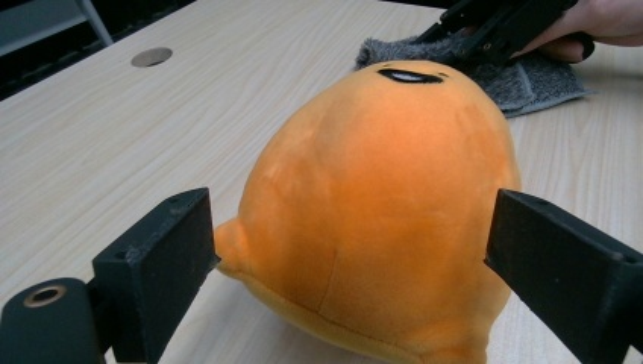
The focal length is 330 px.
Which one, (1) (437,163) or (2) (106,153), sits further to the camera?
(2) (106,153)

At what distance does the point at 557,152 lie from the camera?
246 mm

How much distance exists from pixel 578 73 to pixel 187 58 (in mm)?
416

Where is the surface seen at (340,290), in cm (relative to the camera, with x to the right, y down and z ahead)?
(0.5, 3.1, 9.4)

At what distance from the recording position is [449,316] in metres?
0.097

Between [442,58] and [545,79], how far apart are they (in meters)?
0.093

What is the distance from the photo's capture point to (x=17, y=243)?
226mm

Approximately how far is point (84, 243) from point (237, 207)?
0.105 metres

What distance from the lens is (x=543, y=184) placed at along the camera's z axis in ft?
0.745

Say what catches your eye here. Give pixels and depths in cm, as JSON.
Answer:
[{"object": "plush", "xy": [379, 213], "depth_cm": 9.2}]

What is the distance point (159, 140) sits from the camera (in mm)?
290

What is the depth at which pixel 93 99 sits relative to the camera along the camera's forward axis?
13.59 inches

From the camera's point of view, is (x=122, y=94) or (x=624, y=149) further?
(x=122, y=94)

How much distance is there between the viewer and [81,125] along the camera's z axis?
1.037 feet

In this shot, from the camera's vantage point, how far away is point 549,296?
0.076 metres

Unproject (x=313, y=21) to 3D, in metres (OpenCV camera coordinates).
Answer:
(-0.011, -0.211, 0.432)

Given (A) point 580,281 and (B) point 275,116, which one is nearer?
(A) point 580,281

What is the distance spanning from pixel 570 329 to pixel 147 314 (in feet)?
0.289
